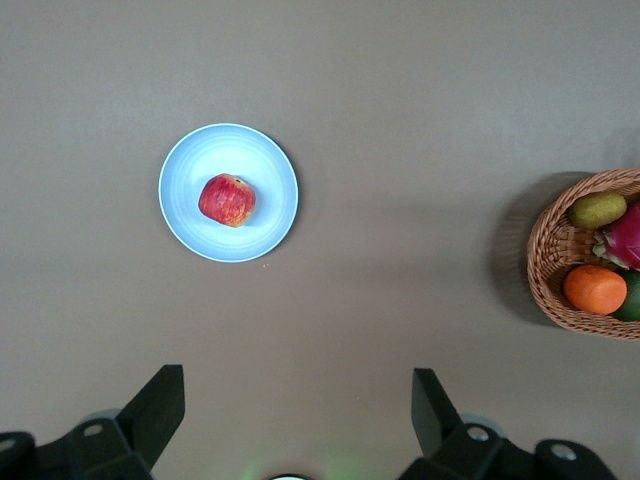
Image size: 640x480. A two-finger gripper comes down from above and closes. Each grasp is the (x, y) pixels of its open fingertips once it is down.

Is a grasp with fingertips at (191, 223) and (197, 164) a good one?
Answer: No

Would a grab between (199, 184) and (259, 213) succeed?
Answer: Yes

